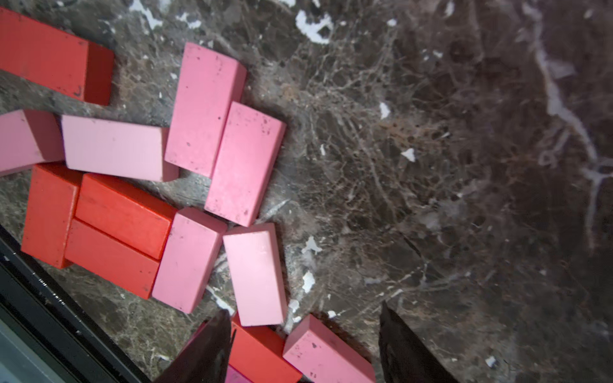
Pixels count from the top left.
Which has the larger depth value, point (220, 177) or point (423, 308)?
Point (423, 308).

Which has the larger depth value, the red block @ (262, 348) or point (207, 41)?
The red block @ (262, 348).

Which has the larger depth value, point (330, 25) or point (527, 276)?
Point (527, 276).

